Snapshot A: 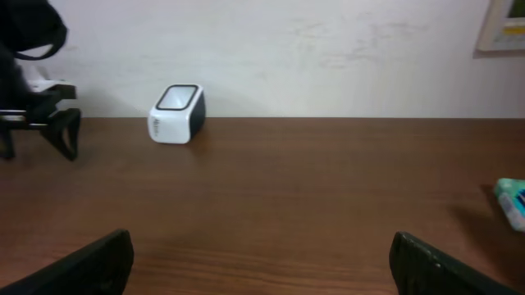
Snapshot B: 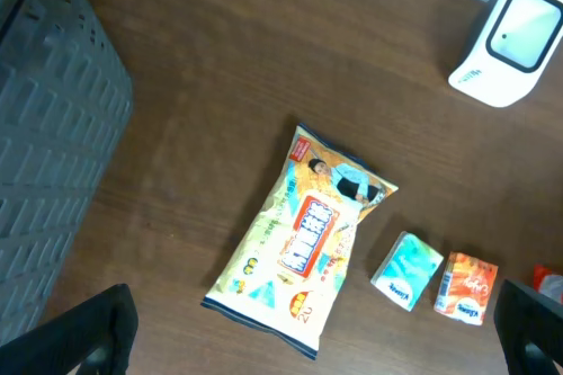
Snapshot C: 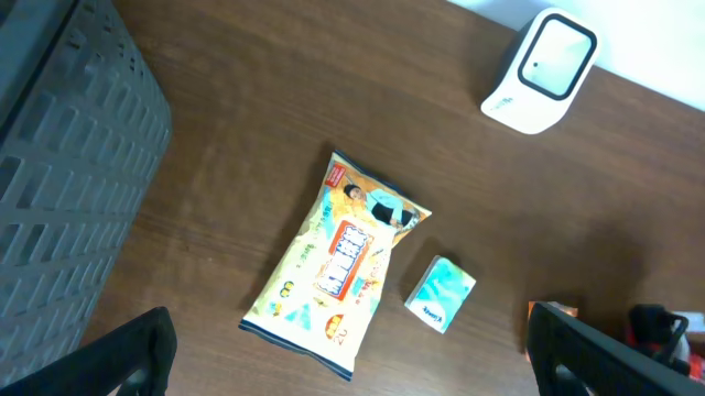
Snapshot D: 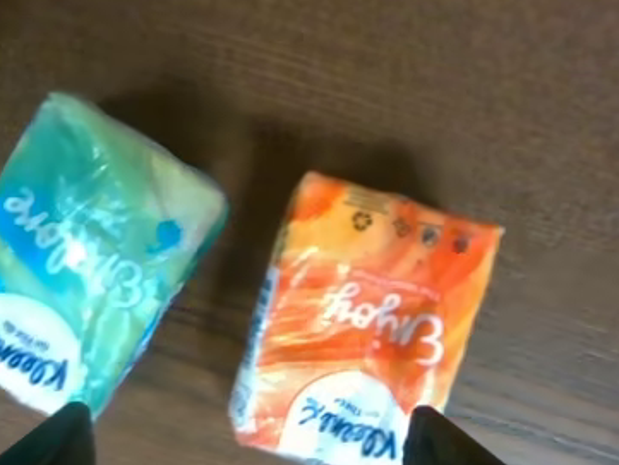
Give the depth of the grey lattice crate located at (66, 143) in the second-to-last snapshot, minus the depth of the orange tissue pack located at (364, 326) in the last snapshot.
7cm
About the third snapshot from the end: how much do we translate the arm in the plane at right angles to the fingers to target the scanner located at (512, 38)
23cm to the right and 3cm up
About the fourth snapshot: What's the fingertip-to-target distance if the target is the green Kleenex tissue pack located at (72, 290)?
7cm
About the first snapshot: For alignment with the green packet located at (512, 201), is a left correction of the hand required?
no
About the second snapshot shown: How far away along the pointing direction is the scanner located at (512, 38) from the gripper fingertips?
38cm
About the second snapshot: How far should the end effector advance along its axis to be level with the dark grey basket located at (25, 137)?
14cm
